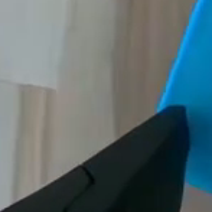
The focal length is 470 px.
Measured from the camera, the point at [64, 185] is 7.6 centimeters away.
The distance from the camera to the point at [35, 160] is 13.9 centimeters.
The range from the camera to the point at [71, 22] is 12.7 centimeters.
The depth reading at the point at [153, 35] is 12.0 centimeters.
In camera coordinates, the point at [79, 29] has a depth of 12.7 centimeters.
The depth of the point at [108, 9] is 12.3 centimeters.
